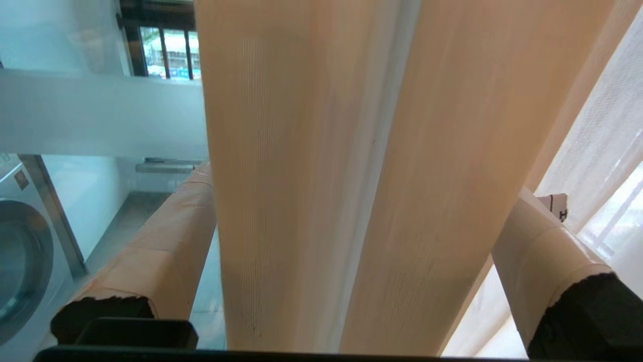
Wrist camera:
### Checking: how far is the point at (167, 29) from my camera right now? Use a full sentence.
The point at (167, 29) has a depth from the camera of 1.58 metres.

